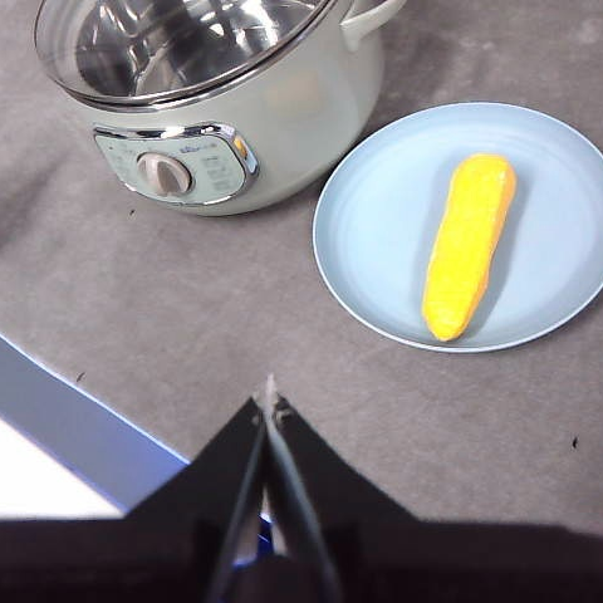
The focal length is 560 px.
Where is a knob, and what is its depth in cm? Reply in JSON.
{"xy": [163, 172], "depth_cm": 38.3}
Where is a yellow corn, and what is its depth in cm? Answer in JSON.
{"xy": [485, 181], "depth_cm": 36.9}
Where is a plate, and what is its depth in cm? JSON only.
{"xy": [381, 201], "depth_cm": 42.9}
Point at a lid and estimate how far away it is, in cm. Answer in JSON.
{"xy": [111, 50], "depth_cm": 46.1}
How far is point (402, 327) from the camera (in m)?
0.379
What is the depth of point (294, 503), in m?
0.090
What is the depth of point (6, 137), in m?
0.616
